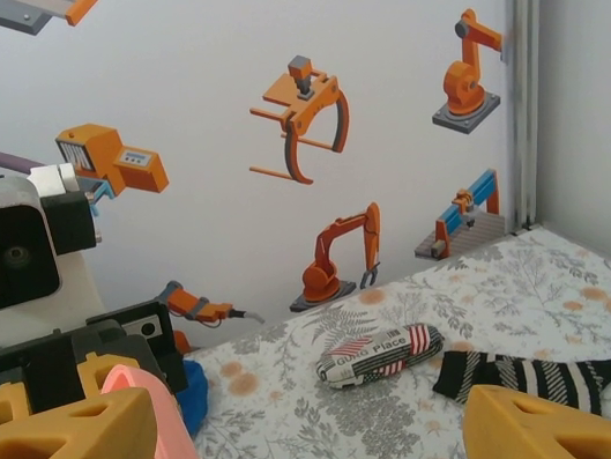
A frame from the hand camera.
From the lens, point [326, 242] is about 77 cm away.
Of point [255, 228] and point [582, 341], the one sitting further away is point [255, 228].
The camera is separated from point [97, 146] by 61 cm.
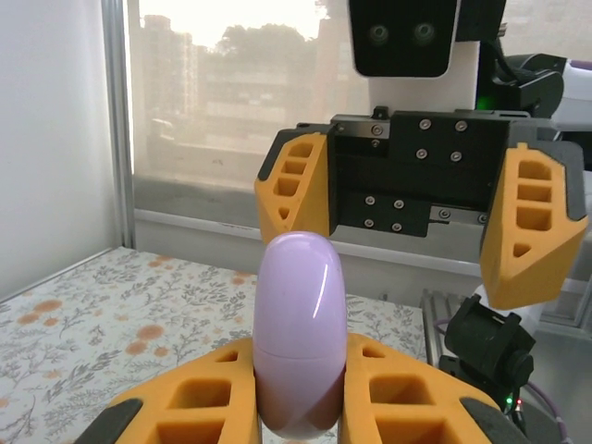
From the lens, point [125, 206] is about 90 cm away.
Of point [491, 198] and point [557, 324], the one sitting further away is point [557, 324].
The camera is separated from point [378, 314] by 68 cm.
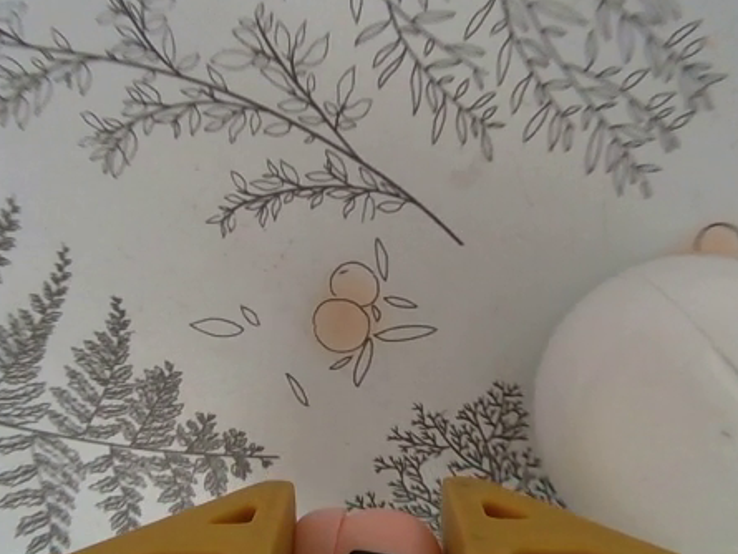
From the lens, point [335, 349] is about 12 cm away.
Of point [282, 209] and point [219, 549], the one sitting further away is point [282, 209].
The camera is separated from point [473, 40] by 11 cm.
